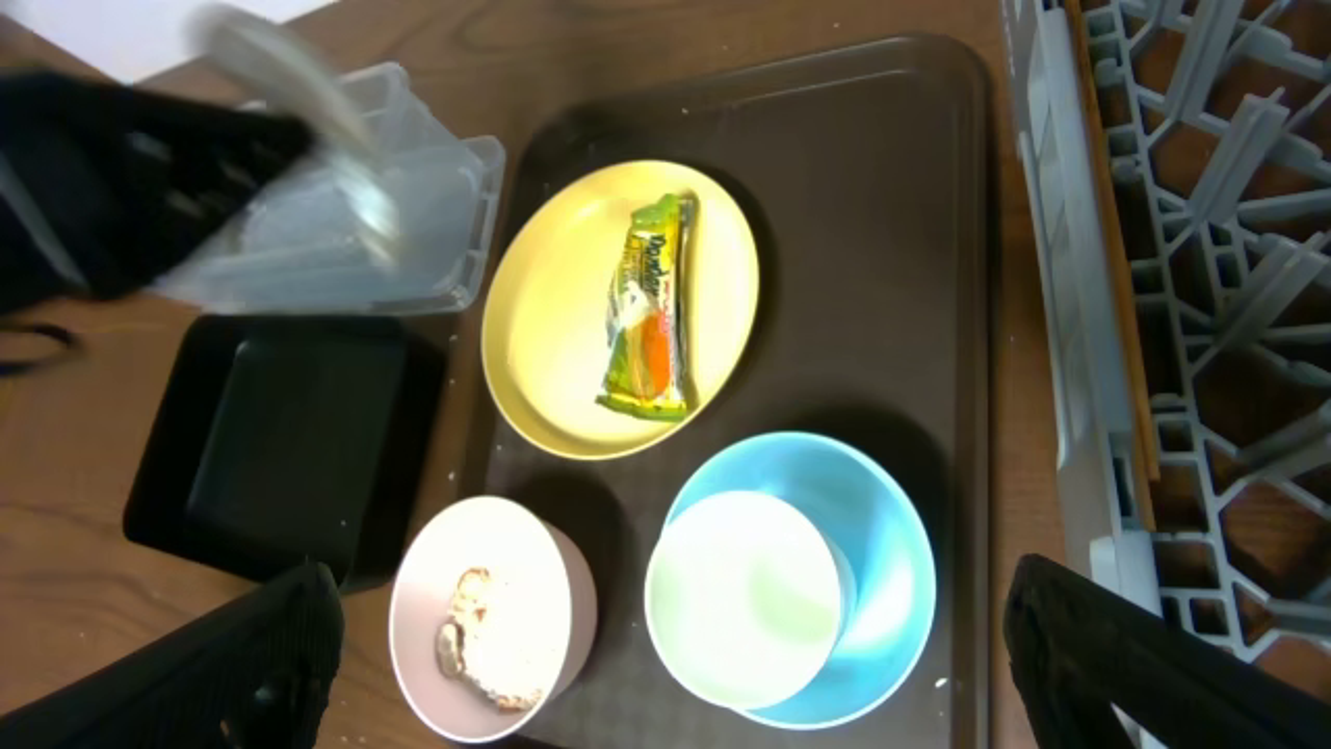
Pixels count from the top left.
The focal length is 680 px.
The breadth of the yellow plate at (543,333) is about 18 cm.
